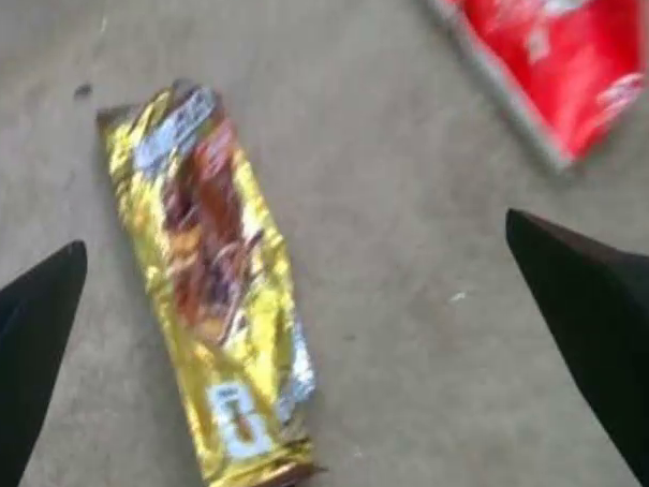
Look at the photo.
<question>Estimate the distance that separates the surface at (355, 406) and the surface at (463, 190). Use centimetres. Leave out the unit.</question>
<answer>11.8</answer>
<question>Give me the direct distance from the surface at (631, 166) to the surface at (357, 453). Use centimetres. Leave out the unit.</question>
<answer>20.9</answer>
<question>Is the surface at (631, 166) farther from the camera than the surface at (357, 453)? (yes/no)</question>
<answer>Yes</answer>
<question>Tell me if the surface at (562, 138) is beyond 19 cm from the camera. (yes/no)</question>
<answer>Yes</answer>
